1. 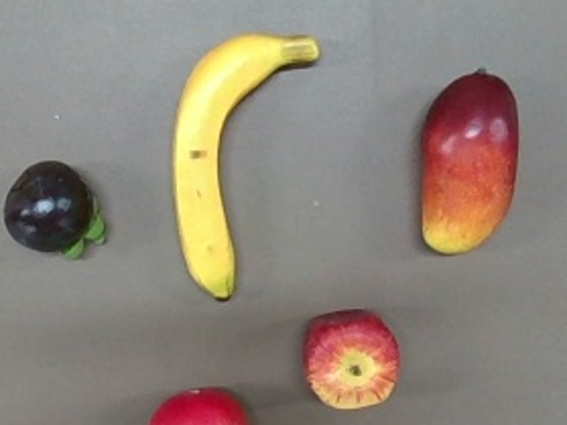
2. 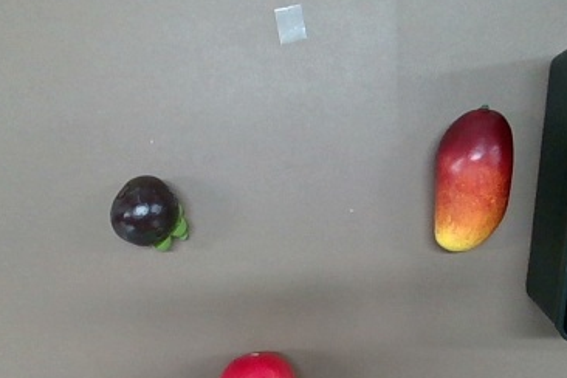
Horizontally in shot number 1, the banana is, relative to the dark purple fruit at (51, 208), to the right.
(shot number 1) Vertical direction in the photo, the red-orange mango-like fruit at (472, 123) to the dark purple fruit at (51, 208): down.
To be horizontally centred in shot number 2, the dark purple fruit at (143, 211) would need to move right.
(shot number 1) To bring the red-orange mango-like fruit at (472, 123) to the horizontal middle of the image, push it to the left.
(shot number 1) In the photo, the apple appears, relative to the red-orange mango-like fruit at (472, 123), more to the left.
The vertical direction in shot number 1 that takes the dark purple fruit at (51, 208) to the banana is up.
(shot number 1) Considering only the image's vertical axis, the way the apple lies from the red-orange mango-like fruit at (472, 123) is down.
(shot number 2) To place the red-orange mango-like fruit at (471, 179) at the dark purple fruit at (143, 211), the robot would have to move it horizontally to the left in the image.
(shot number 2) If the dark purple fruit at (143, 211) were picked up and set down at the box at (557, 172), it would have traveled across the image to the right.
